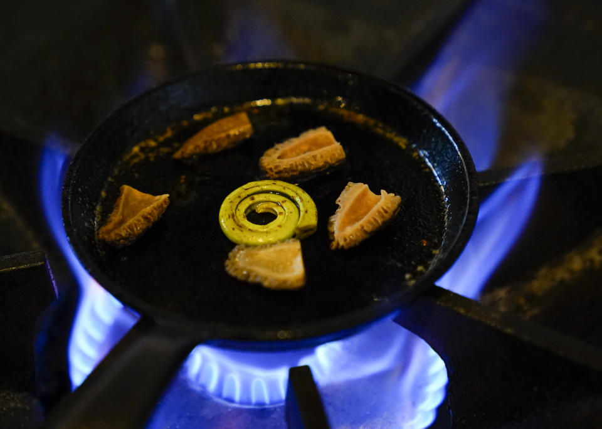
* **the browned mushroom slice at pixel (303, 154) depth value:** 29.4 centimeters
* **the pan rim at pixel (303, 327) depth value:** 23.1 centimeters
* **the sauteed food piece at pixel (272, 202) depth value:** 27.8 centimeters
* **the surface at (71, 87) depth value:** 38.1 centimeters
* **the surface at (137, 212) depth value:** 27.3 centimeters
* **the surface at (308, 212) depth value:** 27.3 centimeters
